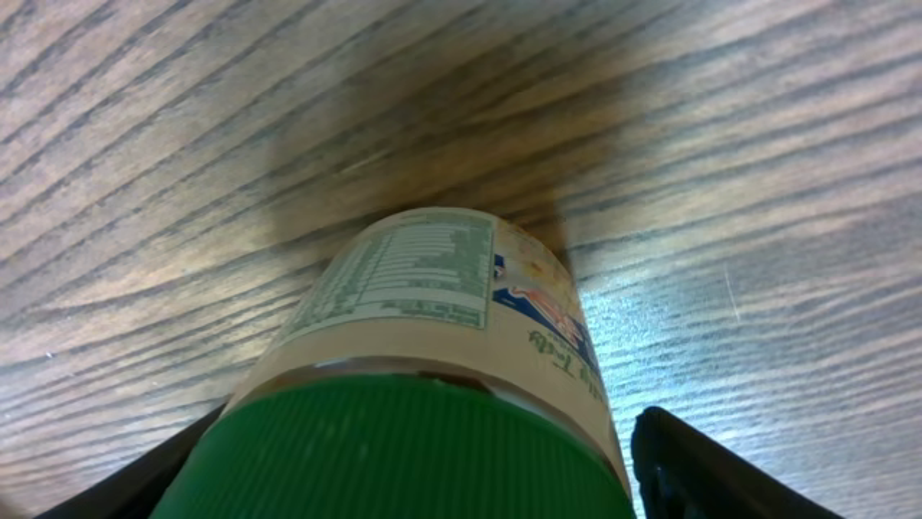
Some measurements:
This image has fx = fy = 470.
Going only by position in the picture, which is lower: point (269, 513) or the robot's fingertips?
point (269, 513)
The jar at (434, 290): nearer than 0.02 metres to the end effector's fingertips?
no
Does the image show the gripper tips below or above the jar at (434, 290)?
below
